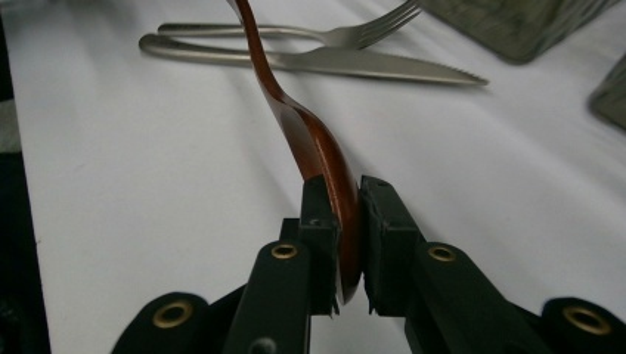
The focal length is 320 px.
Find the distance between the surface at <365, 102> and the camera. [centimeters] About 17.5 centimeters.
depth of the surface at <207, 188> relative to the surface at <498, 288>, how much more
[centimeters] About 4.6 centimeters.
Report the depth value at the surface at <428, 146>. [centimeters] About 15.5 centimeters.
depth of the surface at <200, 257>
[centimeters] About 14.7 centimeters.
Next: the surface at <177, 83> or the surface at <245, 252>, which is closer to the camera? The surface at <245, 252>.
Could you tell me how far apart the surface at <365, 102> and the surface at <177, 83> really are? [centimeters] About 12.5 centimeters.
